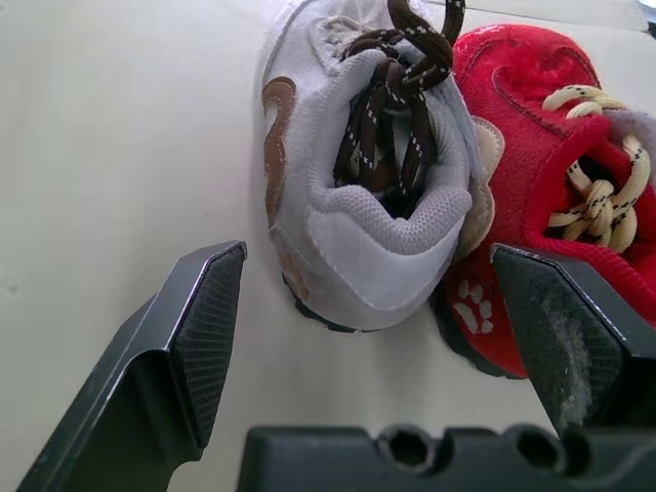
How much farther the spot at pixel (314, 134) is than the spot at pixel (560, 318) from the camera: 29 millimetres.
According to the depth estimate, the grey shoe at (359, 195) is 99 millimetres from the camera.
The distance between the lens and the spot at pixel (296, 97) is 113 millimetres.
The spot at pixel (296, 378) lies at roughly 132 millimetres from the camera.
